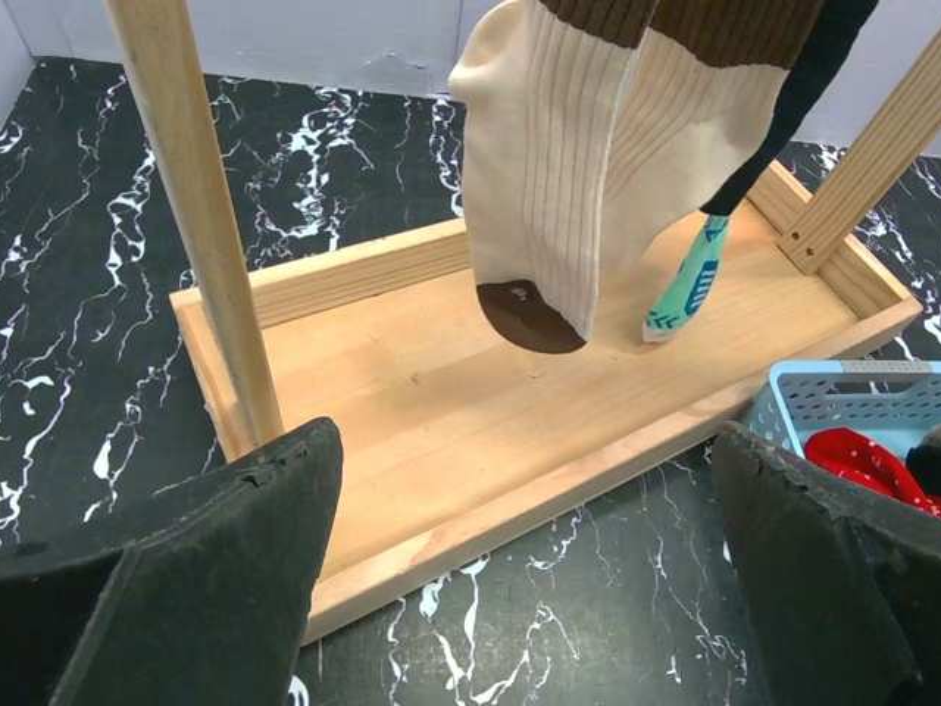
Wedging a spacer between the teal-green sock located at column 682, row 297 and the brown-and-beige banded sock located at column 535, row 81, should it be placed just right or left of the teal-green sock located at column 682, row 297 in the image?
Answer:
Left.
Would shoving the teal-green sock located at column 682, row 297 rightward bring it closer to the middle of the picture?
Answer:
No.
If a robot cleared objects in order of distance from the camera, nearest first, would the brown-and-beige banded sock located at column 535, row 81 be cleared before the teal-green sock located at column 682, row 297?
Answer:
Yes.
